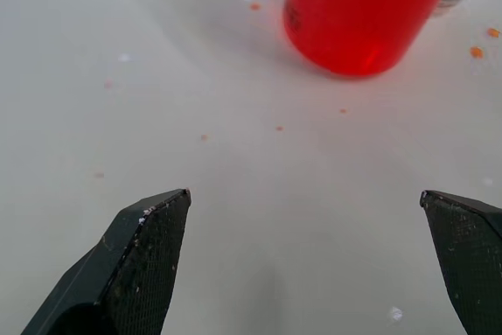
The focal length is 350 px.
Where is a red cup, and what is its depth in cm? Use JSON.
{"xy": [355, 16], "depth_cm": 16.9}
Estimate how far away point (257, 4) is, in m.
0.222
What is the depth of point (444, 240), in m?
0.088
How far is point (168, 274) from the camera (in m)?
0.082
